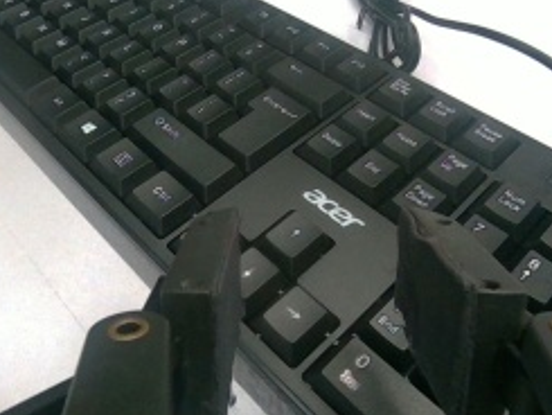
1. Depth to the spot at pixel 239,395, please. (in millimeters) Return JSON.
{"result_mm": 140}
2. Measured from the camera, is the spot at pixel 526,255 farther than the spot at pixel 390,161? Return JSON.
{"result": false}
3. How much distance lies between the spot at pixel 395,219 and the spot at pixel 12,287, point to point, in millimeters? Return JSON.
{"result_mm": 130}
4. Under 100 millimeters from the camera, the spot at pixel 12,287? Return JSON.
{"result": false}
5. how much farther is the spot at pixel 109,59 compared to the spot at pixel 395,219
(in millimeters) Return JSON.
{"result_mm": 60}
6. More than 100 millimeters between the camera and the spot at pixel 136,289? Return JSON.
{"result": true}
